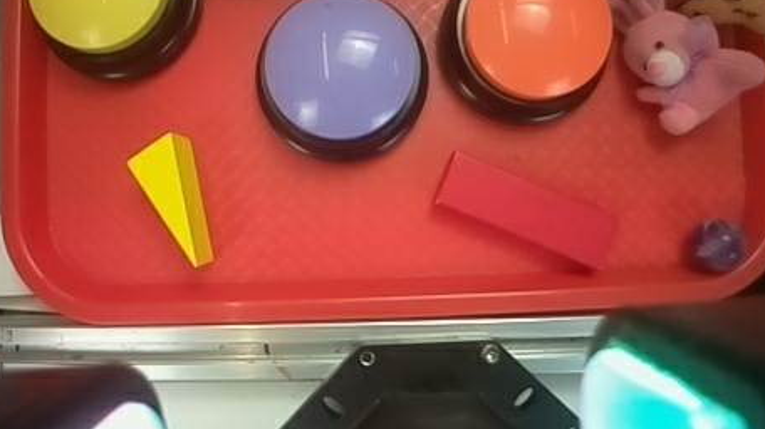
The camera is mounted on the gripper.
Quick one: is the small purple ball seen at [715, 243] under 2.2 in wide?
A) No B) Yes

B

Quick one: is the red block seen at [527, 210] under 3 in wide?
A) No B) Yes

B

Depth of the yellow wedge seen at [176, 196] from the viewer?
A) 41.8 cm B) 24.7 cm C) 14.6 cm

B

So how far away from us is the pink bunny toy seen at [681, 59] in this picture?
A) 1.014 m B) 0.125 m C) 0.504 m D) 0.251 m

D

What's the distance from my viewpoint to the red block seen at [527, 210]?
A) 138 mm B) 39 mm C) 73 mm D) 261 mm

D

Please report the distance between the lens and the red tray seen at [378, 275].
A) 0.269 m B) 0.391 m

A

